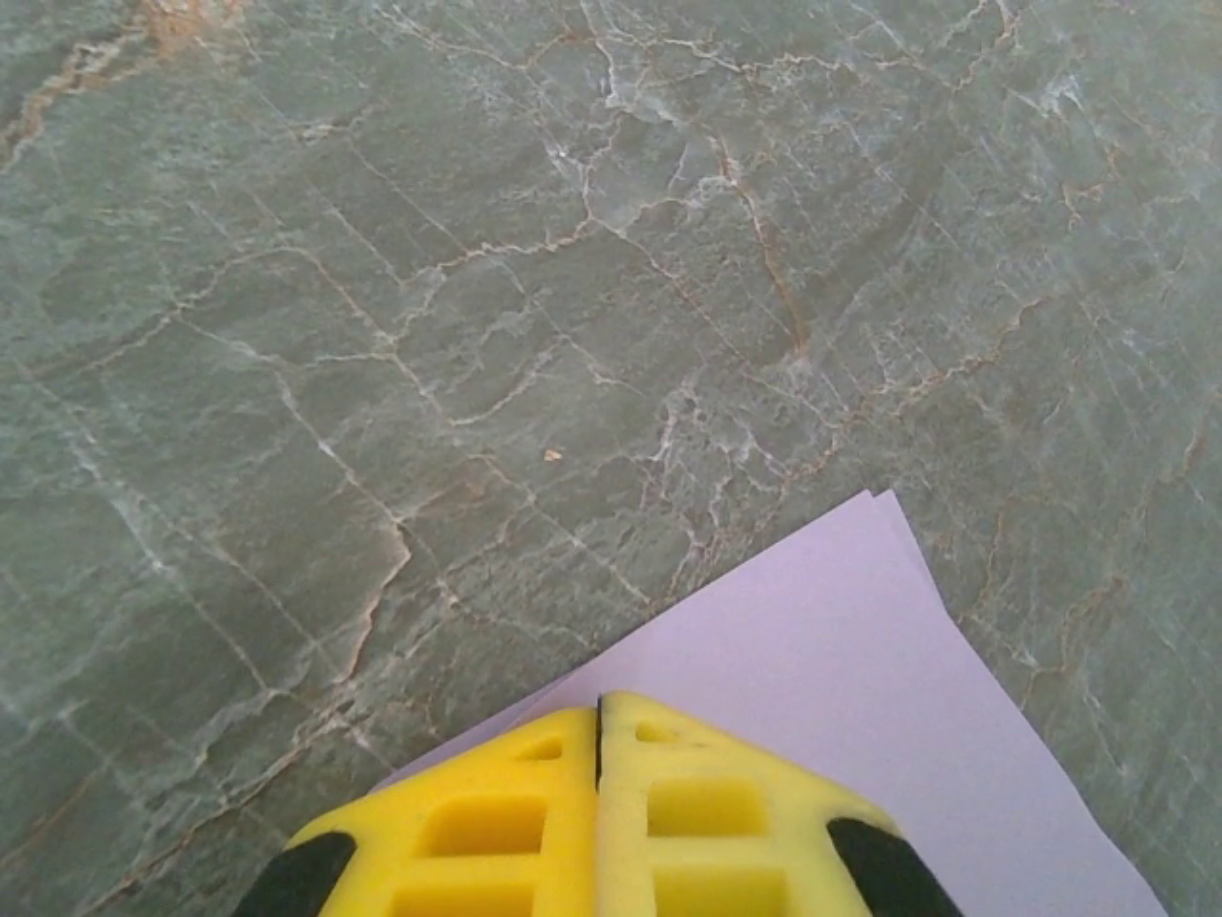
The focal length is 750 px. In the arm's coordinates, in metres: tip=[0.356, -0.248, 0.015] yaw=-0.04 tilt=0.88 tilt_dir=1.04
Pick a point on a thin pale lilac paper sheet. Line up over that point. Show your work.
Thin pale lilac paper sheet: pixel (825, 654)
Going straight down, the gripper lands at: (594, 736)
Offset right in the picture ≈ 0.041 m
Offset up in the picture ≈ 0.011 m
Picture right, in the arm's axes = (cos(yaw), sin(yaw)) = (cos(-0.04), sin(-0.04)) = (0.999, -0.040)
Picture up, in the arm's axes = (-sin(yaw), cos(yaw)) = (0.040, 0.999)
Move = offset right × picture right + offset up × picture up = 0.041 × (0.999, -0.040) + 0.011 × (0.040, 0.999) = (0.041, 0.009) m
New position = tip + move = (0.356, -0.248) + (0.041, 0.009) = (0.397, -0.239) m
Distance to move = √(0.041² + 0.009²) = 0.042 m
Lined up before the move (within 0.02 m)? 0.042 ≥ 0.02, so no
